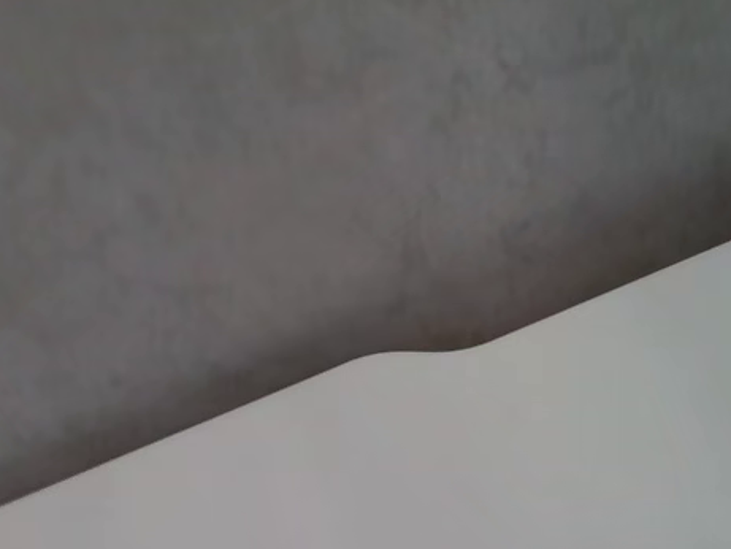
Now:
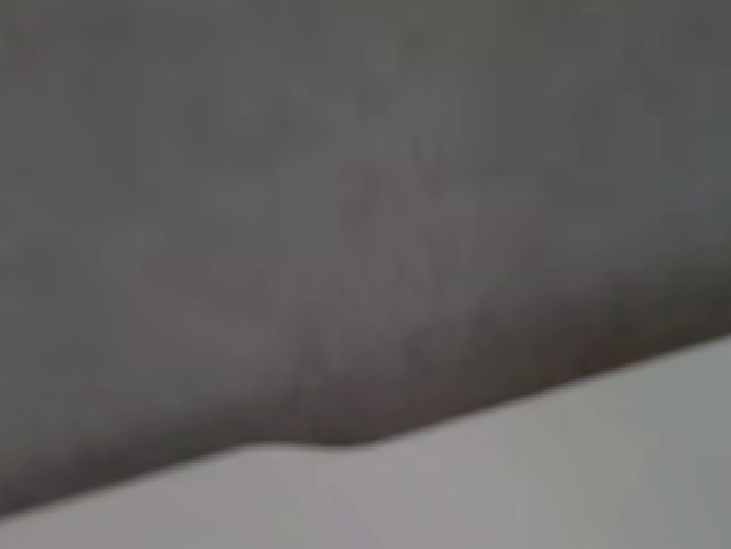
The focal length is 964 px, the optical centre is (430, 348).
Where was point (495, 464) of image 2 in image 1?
[601, 355]
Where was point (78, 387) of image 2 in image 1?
[200, 319]
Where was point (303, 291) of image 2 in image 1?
[398, 203]
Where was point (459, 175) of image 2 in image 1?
[543, 67]
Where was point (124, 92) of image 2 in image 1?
[204, 37]
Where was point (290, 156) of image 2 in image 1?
[372, 74]
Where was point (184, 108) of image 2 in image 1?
[264, 43]
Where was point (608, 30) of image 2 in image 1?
out of view
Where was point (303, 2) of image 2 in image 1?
out of view
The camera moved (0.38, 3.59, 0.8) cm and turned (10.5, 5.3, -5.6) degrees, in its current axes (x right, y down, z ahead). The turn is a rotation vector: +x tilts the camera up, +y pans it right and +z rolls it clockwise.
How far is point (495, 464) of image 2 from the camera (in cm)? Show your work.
Match in image 1: (601, 355)
Lens distortion: small
Without the rotation = (601, 355) rotated by (-10.5, -5.3, 5.6) degrees = (502, 545)
Shift in y = 545 - 464 = 81 px
Pixels from centre = 545 - 348 = 197 px
Depth = (focal length · move down - pixels from centre · move ahead) / shift = (964 · 3.59 - 197 · 0.8) / 81 = (3460.76 - 157.6) / 81 = 3303.16 / 81 = 40.8 cm
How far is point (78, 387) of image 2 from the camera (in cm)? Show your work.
Match in image 1: (200, 319)
Lens distortion: small
Without the rotation = (200, 319) rotated by (-10.5, -5.3, 5.6) degrees = (96, 471)
Shift in y = 471 - 387 = 84 px
Pixels from centre = 471 - 348 = 123 px
Depth = (focal length · move down - pixels from centre · move ahead) / shift = (964 · 3.59 - 123 · 0.8) / 84 = (3460.76 - 98.4) / 84 = 3362.36 / 84 = 40.0 cm
